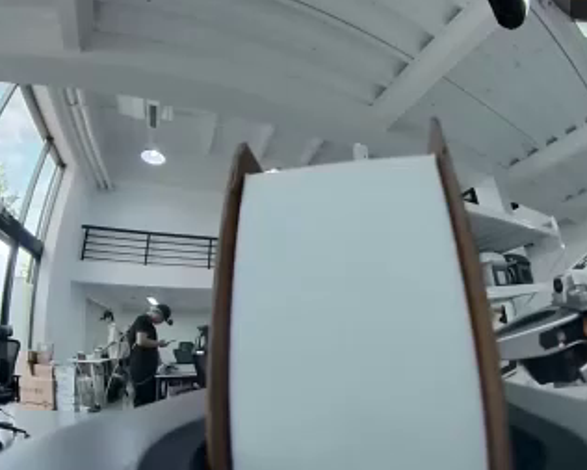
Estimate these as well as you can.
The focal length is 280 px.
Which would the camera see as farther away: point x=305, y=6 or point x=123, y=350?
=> point x=123, y=350
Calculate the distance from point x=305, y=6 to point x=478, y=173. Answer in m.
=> approx. 2.14 m
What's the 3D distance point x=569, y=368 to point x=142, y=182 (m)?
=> approx. 8.04 m
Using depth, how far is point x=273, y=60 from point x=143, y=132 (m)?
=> approx. 5.16 m
